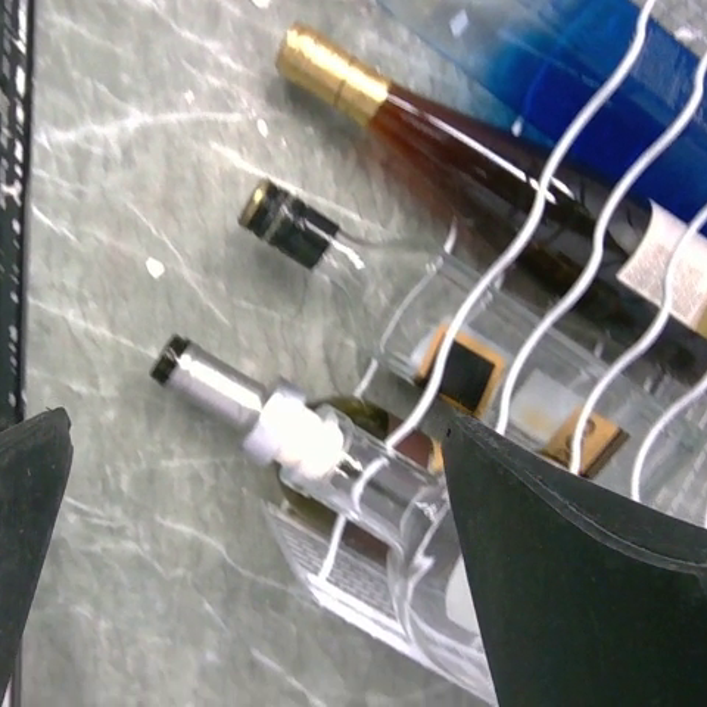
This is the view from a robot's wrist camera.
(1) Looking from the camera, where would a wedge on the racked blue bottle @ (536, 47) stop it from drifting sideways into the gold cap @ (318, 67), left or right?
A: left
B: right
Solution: A
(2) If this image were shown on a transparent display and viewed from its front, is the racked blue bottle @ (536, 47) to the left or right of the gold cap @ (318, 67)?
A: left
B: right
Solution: B
